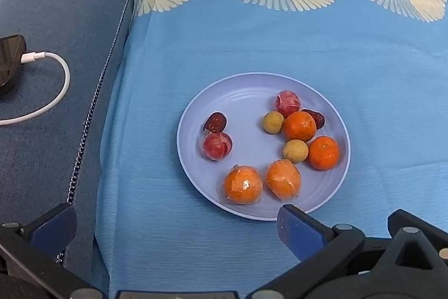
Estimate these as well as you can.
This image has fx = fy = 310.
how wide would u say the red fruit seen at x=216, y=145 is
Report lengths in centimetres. 3.3 centimetres
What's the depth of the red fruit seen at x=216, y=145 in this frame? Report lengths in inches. 13.1 inches
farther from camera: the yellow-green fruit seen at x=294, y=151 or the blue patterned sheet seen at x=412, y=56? the blue patterned sheet
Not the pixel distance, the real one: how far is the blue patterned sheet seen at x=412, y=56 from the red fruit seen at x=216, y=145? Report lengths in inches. 15.8 inches
